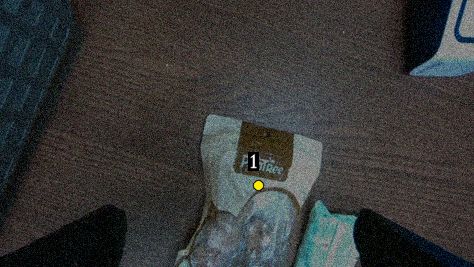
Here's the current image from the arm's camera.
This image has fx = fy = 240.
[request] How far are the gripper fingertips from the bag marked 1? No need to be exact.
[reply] My estimate: 8 inches.
